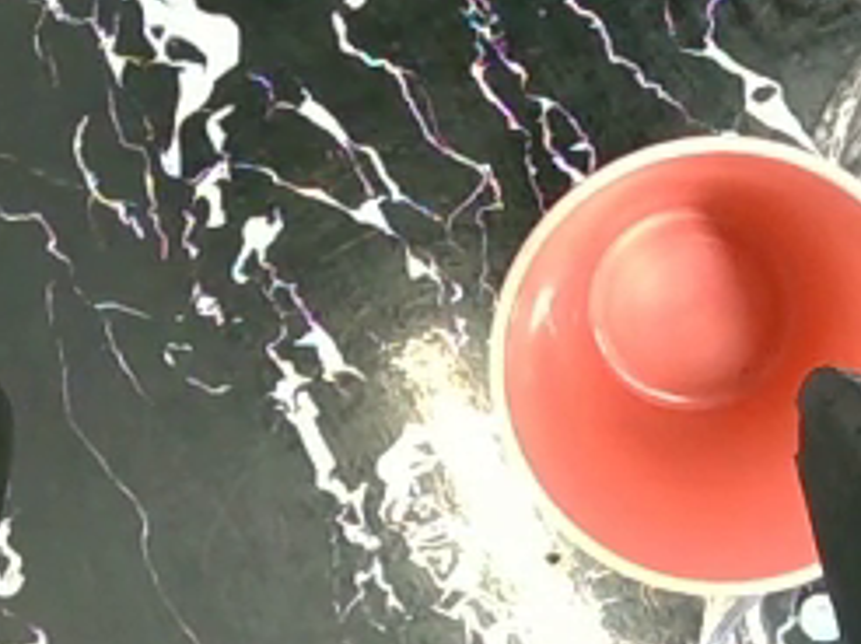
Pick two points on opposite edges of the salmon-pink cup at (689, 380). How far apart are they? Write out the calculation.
Physical size ≈ 8.7 cm
Endpoints: (566, 529), (856, 178)
Size in pixels = √((856 - 566)² + (529 - 178)²) = 455 px
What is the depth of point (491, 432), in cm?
39.5
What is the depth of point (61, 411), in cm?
41.5
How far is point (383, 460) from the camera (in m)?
0.40
